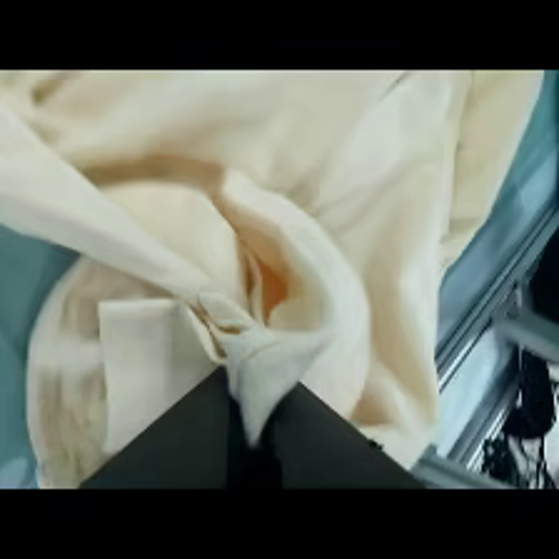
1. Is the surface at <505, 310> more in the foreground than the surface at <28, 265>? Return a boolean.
False
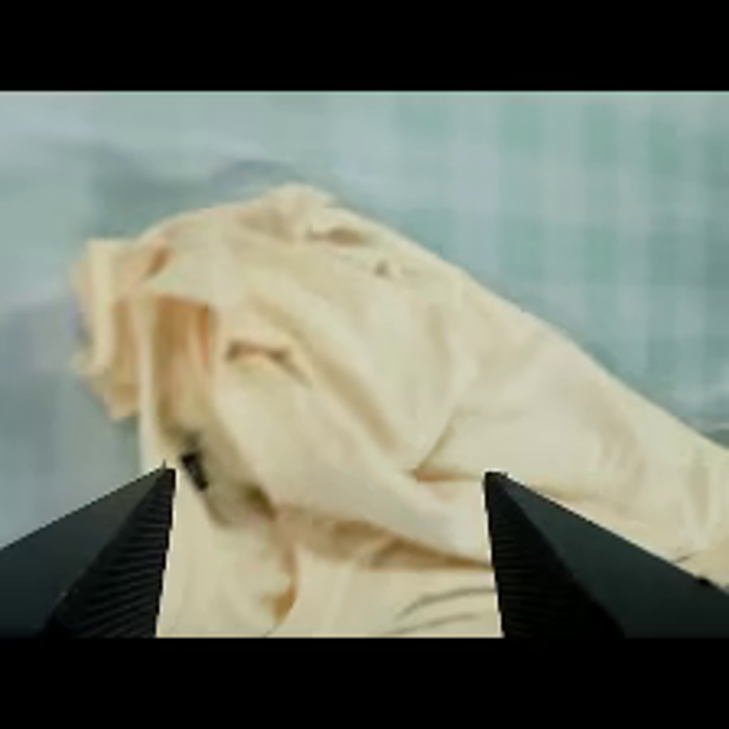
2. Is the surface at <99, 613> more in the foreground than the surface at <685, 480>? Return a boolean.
True
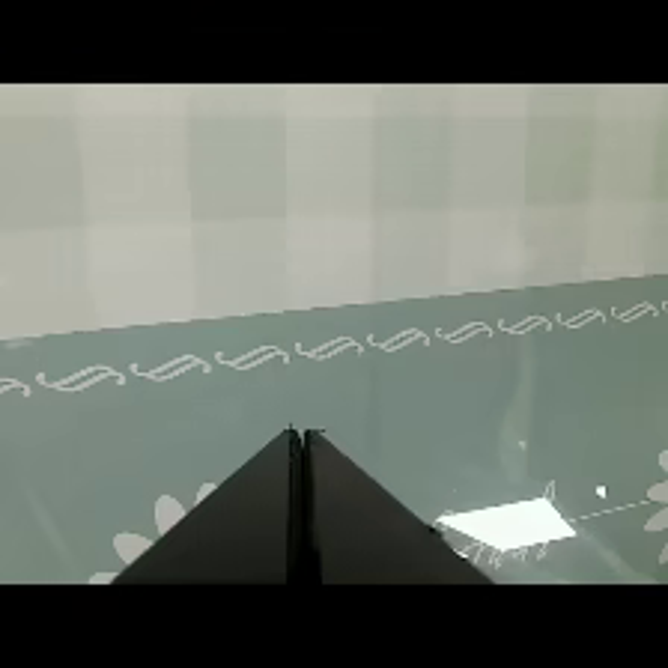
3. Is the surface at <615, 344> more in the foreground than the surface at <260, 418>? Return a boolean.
False
